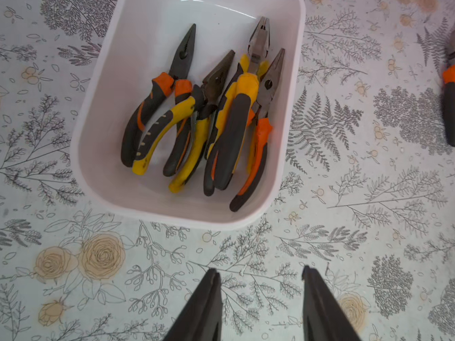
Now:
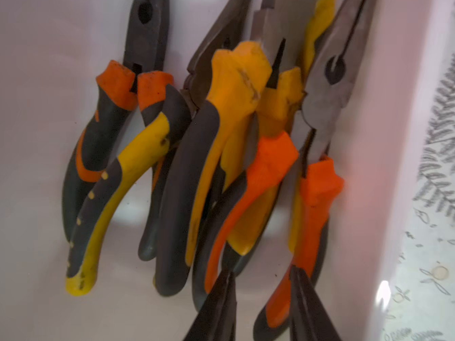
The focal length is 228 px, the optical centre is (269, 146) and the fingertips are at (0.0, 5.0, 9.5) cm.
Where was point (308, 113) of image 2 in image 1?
[259, 99]
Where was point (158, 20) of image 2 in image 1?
[189, 59]
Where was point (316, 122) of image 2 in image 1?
[262, 103]
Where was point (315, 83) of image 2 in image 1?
[261, 88]
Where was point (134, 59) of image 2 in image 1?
[174, 73]
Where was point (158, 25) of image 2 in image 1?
[188, 61]
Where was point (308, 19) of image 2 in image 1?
[258, 69]
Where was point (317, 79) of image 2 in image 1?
[262, 87]
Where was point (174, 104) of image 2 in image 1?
[198, 93]
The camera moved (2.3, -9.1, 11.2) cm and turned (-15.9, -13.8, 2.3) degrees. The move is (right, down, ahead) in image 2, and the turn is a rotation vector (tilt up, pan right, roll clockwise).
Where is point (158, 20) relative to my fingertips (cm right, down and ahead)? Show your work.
Match in image 1: (189, 59)
Lens distortion: small
Without the rotation = (189, 59) rotated by (15.9, 13.8, -2.3) degrees = (235, -13)
Parallax in x = 235 - 158 = 77 px
Pixels from centre = 235 - 269 = -34 px
Depth = (focal length · move right - pixels from centre · move ahead) / parallax = (228 · 2.3 - (-34) · 11.2) / 77 = (524.4 - (-380.8)) / 77 = 905.2 / 77 = 11.8 cm
Right of the camera ≈ -5.7 cm
Down from the camera ≈ -6.2 cm
From the fingertips = (right, down, depth) - fingertips = (-5.7, -6.2, 11.8) - (0.0, 5.0, 9.5) = (-5.7, -11.2, 2.3) cm
Would the fingertips close on that exact spot? no
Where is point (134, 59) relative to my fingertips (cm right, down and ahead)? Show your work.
Match in image 1: (174, 73)
Lens distortion: small
Without the rotation = (174, 73) rotated by (15.9, 13.8, -2.3) degrees = (221, 6)
Parallax in x = 221 - 134 = 87 px
Pixels from centre = 221 - 269 = -48 px
Depth = (focal length · move right - pixels from centre · move ahead) / parallax = (228 · 2.3 - (-48) · 11.2) / 87 = (524.4 - (-537.6)) / 87 = 1062 / 87 = 12.2 cm
Right of the camera ≈ -7.2 cm
Down from the camera ≈ -4.4 cm
From the fingertips = (right, down, depth) - fingertips = (-7.2, -4.4, 12.2) - (0.0, 5.0, 9.5) = (-7.2, -9.4, 2.7) cm
Would the fingertips close on that exact spot? no
